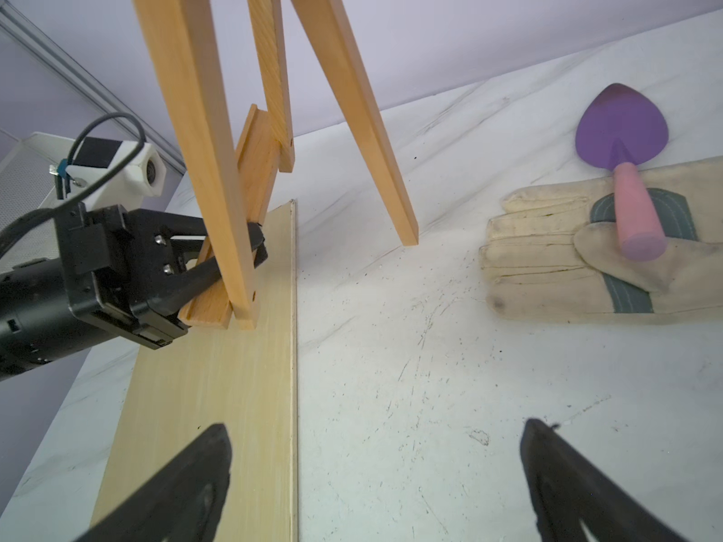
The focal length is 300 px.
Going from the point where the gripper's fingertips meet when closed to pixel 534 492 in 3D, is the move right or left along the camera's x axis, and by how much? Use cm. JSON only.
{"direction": "right", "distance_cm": 4.7}

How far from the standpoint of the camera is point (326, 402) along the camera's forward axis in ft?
1.05

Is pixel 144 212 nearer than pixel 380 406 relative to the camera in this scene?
Yes

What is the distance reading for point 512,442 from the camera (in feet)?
0.77

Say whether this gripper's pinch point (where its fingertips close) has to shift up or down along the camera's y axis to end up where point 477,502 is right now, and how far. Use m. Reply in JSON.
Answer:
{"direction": "down", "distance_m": 0.114}

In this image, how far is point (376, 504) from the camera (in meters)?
0.26

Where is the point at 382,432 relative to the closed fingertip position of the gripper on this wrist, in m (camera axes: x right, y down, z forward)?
(0.016, 0.090, 0.186)

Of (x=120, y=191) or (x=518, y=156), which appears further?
(x=518, y=156)

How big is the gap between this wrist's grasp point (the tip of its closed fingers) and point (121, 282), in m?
0.18

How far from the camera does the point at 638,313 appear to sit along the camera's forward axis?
232 millimetres

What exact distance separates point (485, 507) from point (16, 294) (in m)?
0.33

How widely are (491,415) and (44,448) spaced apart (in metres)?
0.68

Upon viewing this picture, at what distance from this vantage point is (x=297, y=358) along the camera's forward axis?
1.194ft

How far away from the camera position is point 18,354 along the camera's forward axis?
0.19m

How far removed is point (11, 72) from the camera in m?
0.53

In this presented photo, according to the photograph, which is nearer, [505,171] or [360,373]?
[360,373]

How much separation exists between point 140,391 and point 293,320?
27.2 cm

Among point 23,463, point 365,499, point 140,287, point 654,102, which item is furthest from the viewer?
point 23,463

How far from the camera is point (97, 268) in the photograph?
0.568 ft

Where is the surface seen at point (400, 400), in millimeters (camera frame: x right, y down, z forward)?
(37, 114, 287)

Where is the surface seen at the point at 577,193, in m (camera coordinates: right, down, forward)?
(0.210, -0.070, 0.287)

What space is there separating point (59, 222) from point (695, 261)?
16.82 inches

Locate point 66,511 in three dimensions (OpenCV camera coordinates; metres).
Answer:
(-0.388, 0.297, 0.418)

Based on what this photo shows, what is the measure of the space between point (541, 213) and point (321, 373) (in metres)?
0.28

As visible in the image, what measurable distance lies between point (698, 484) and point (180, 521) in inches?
11.07

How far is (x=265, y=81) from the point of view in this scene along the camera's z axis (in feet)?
0.72

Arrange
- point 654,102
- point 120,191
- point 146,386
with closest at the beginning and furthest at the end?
point 120,191 → point 654,102 → point 146,386
